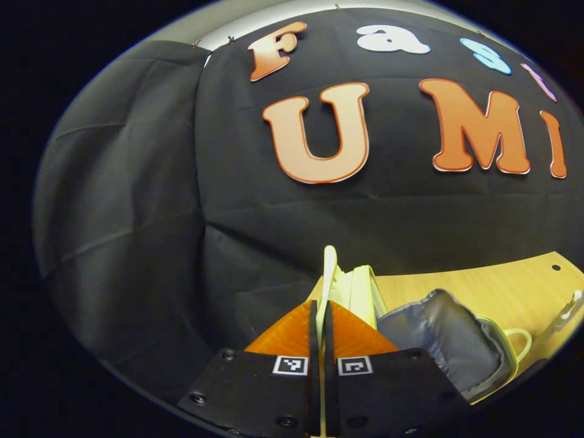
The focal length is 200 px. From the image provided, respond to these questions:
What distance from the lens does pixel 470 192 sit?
1.235ft

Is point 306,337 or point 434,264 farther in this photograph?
point 434,264

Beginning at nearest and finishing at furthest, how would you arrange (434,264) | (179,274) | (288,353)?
(288,353), (434,264), (179,274)

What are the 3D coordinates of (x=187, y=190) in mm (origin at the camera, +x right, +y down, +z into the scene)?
(-412, -127, 679)

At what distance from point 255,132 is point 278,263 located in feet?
1.725

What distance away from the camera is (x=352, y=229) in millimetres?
569

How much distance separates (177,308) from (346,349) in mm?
718

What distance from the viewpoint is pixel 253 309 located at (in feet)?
2.266

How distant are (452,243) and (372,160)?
394 mm

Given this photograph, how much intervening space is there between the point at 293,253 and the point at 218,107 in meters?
0.679

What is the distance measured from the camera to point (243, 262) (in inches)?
27.78

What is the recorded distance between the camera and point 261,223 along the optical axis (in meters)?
0.675

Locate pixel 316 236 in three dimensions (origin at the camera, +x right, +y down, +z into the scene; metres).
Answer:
(0.079, 0.066, 0.627)

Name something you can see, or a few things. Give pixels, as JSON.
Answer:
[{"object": "pump bottle", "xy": [571, 306]}, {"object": "suitcase lid", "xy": [361, 291]}]

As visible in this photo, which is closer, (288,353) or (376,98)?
(288,353)

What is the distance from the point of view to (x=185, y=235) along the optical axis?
65.2 cm

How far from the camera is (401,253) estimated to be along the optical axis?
53.8cm

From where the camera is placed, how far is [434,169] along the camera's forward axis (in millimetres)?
404
